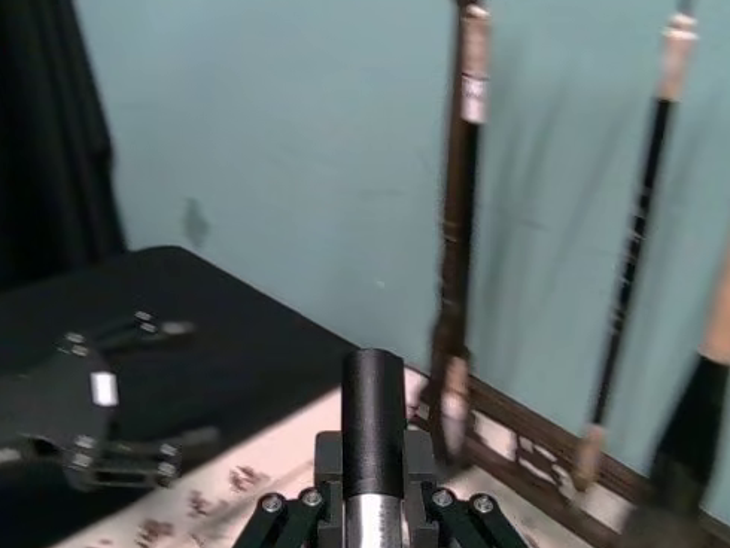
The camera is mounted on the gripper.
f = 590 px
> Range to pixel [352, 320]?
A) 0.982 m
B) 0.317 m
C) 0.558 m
C)
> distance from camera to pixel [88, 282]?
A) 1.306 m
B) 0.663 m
B)
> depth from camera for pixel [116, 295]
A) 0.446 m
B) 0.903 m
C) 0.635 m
C)
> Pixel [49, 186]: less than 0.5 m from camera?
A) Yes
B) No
B)
